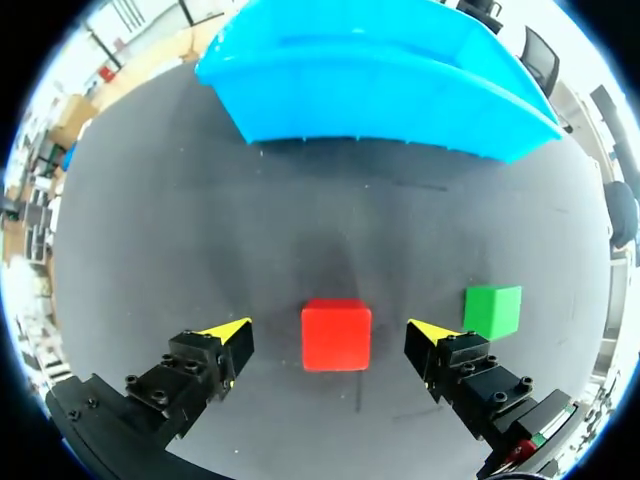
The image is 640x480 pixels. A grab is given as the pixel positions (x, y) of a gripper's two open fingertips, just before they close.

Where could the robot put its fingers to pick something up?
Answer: [[287, 326], [381, 325]]

